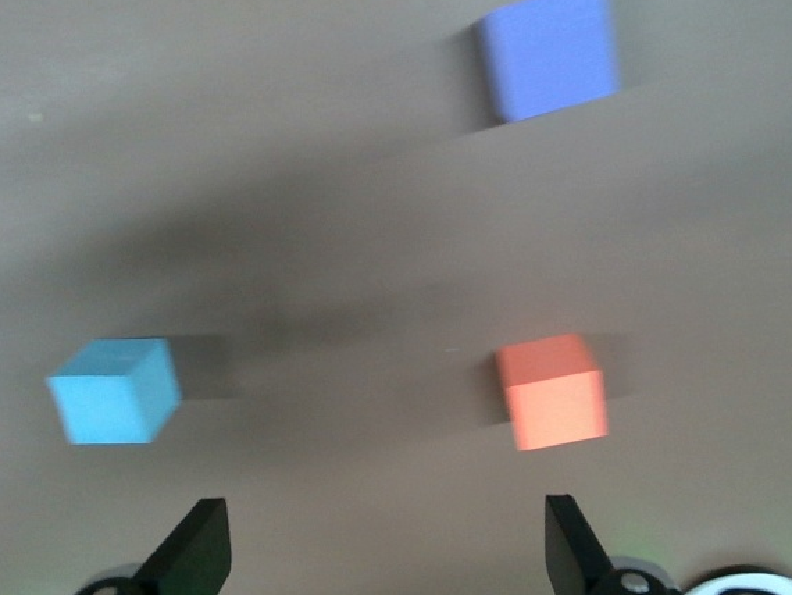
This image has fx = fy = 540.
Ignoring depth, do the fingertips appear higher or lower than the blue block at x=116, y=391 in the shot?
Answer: Lower
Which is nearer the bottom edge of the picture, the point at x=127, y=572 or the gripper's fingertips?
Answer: The point at x=127, y=572
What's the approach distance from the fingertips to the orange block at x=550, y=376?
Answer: About 22.3cm
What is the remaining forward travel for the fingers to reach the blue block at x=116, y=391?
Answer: About 22.3cm
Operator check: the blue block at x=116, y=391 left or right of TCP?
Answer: Left
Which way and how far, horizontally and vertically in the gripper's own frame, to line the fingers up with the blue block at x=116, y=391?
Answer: Left: 20.9cm, then down: 2.5cm
